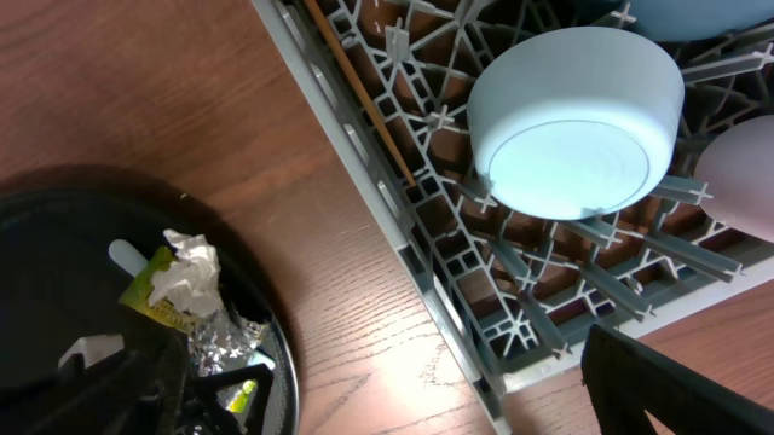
Query: Relative to the white bowl located at <576, 98>, is the pebbled round black tray located at <63, 282> on the left or the right in the image?
Result: Left
Query: Regarding the picture, is the white bowl located at <576, 98> down or up from the pebbled round black tray located at <63, 282>?
Result: Up
Query: The white bowl located at <576, 98> is staying where it is; to get the pebbled round black tray located at <63, 282> there, must it go farther from the camera or closer to it?
Result: Closer
